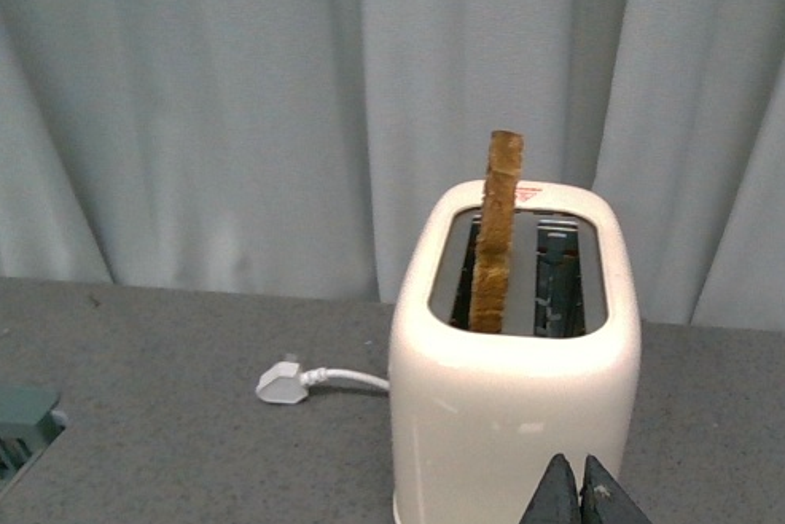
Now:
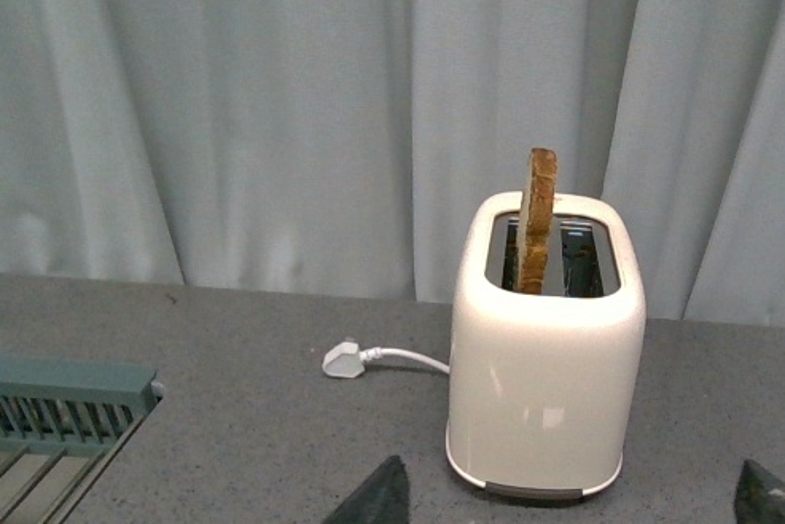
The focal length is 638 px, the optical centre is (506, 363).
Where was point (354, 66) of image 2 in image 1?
[289, 22]
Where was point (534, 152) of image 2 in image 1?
[493, 136]
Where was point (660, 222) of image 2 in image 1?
[663, 211]
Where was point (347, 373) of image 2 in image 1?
[287, 399]
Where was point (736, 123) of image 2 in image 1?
[758, 92]
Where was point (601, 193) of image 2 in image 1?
[593, 180]
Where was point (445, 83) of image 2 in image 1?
[401, 43]
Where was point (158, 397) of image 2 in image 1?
[61, 427]
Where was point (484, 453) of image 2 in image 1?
[436, 521]
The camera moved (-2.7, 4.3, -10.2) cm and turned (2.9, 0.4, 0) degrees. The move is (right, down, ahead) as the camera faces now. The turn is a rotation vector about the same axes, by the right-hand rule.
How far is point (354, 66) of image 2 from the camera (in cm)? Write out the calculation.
Match in image 1: (289, 22)
Lens distortion: small
With the camera's turn undone = (289, 22) rotated by (-2.9, -0.4, 0) degrees = (290, 62)
Shift in x = 290 − 354 = -64 px
Pixels from centre = 290 − 506 = -216 px
Depth = (focal length × move right − pixels from centre × move ahead) ÷ shift = (638 × (-2.7) − (-216) × (-10.2)) ÷ (-64) = (-1722.6 − 2203.2) ÷ (-64) = -3925.8 ÷ (-64) = 61.3 cm
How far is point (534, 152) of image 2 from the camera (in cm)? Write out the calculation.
Match in image 1: (493, 136)
Lens distortion: small
With the camera's turn undone = (493, 136) rotated by (-2.9, -0.4, 0) degrees = (489, 172)
Shift in x = 489 − 534 = -45 px
Pixels from centre = 489 − 506 = -17 px
Depth = (focal length × move right − pixels from centre × move ahead) ÷ shift = (638 × (-2.7) − (-17) × (-10.2)) ÷ (-45) = (-1722.6 − 173.4) ÷ (-45) = -1896 ÷ (-45) = 42.1 cm
